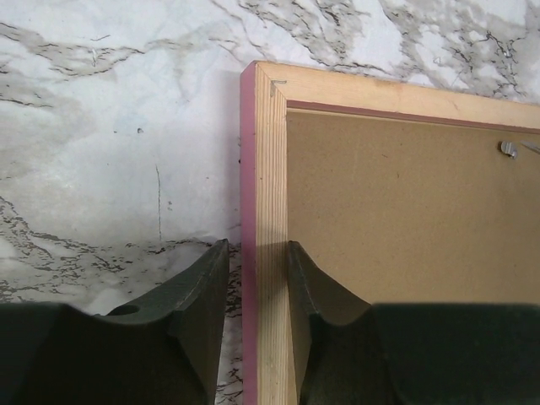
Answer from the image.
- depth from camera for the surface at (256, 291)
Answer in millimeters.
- 142 millimeters
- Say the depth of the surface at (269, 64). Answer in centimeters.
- 13.8 centimeters
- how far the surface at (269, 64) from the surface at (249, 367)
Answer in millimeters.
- 134 millimeters
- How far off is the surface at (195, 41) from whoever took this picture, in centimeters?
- 14.4 centimeters
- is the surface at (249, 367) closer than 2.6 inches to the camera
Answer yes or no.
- no
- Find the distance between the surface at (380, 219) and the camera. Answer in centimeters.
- 17.8 centimeters
